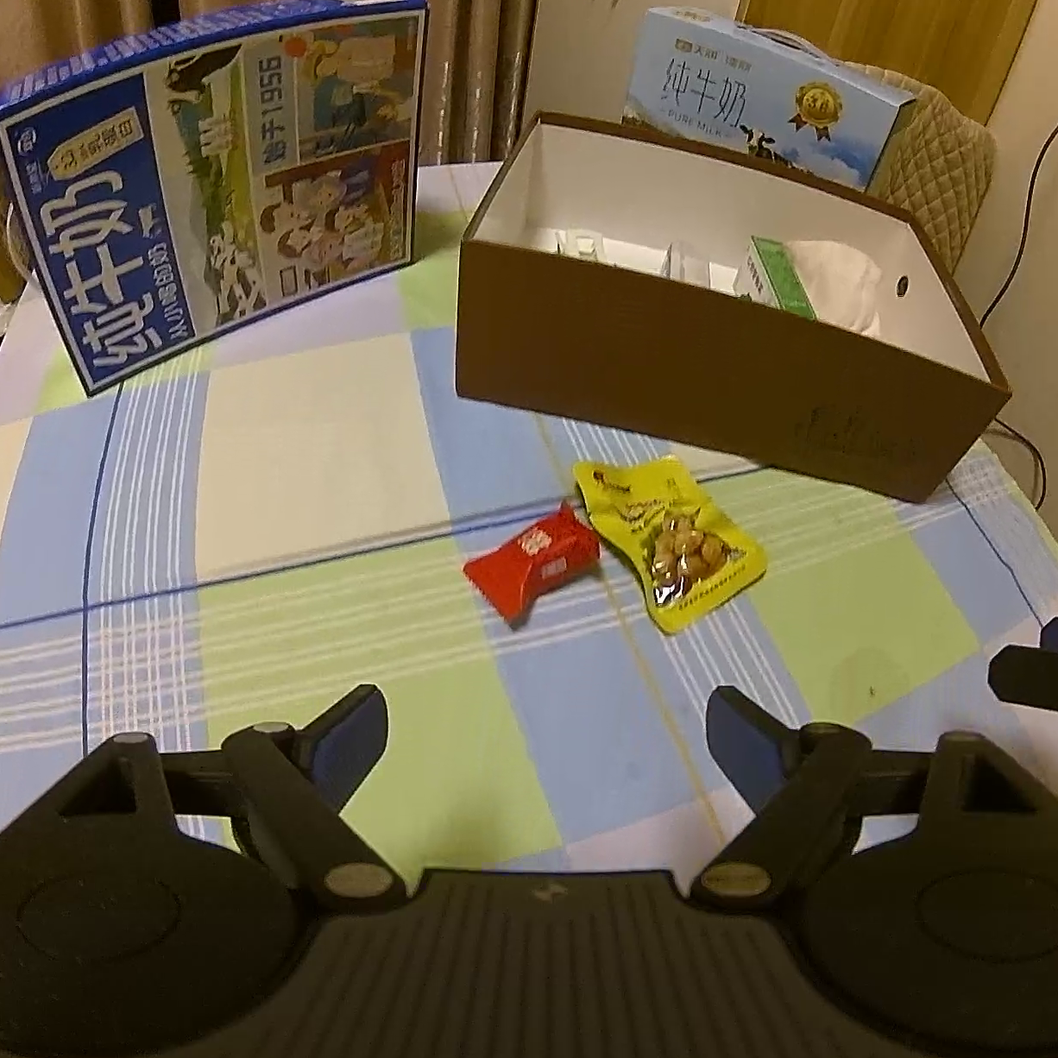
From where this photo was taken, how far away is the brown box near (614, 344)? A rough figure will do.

I'd say 35 centimeters.

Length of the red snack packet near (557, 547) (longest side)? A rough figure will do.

6 centimeters, roughly.

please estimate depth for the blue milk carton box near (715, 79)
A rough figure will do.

Around 50 centimeters.

